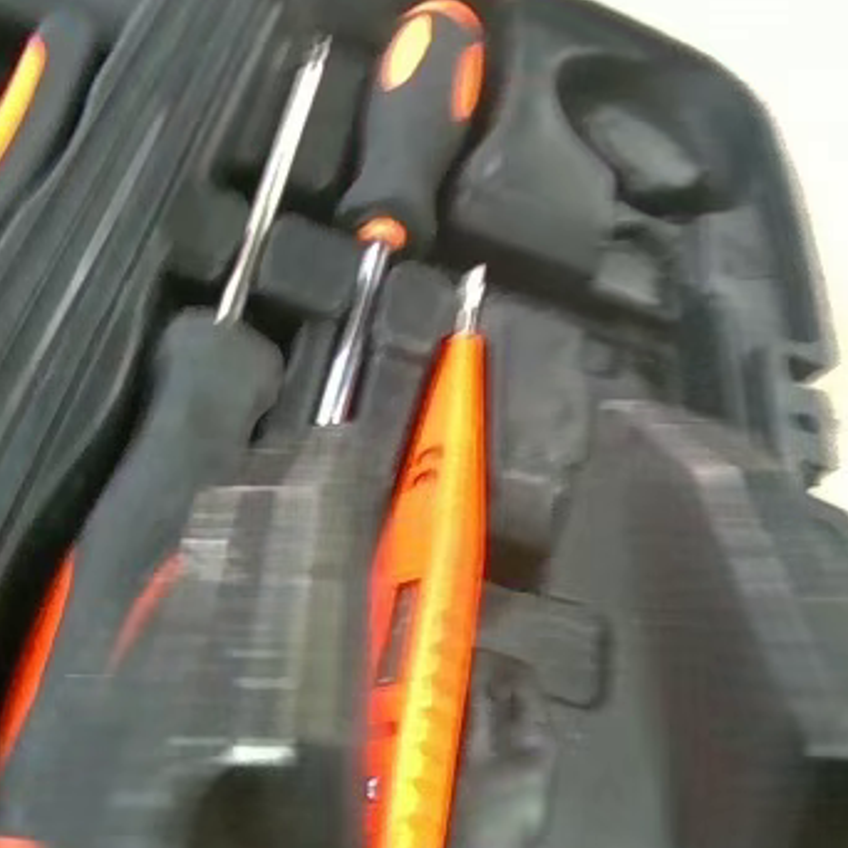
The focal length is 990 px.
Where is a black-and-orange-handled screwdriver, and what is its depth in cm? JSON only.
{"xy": [422, 102], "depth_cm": 21.3}
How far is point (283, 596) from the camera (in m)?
0.064
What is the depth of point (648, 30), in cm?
25.3
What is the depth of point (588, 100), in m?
0.245
